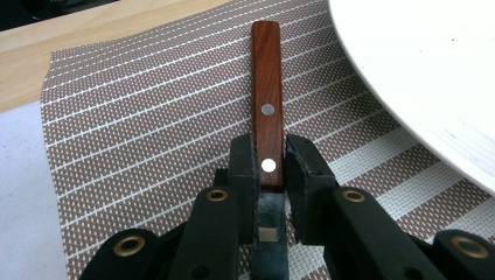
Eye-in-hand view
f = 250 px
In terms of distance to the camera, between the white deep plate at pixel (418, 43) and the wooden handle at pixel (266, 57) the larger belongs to the white deep plate.
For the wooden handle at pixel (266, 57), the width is 0.01 metres.
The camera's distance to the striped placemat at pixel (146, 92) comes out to 0.13 metres.
